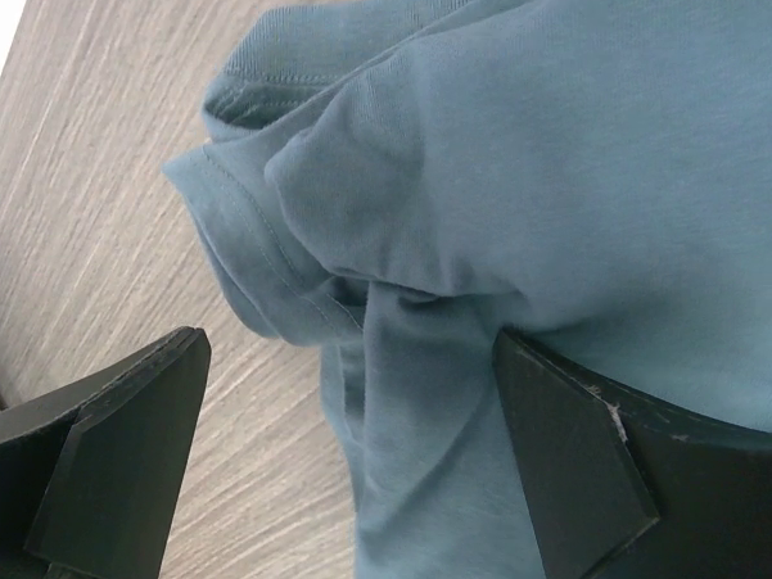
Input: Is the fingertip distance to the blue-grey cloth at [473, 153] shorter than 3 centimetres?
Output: No.
